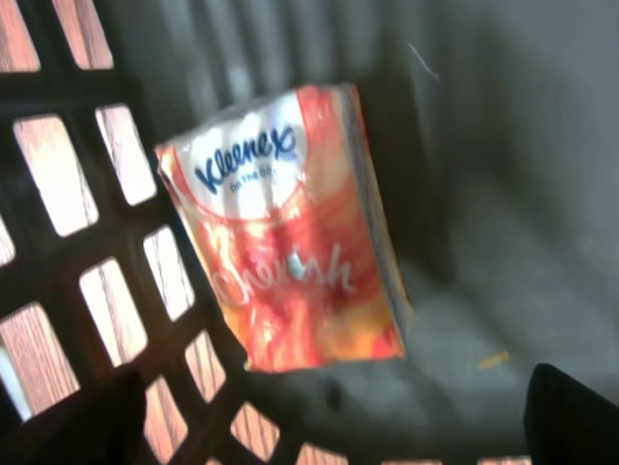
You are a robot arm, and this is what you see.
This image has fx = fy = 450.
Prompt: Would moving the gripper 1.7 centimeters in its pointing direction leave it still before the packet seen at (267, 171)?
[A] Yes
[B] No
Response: A

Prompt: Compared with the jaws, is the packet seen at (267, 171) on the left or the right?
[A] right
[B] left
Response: B

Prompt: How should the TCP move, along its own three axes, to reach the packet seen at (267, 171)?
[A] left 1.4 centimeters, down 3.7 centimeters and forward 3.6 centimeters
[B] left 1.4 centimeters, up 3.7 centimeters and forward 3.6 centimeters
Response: B

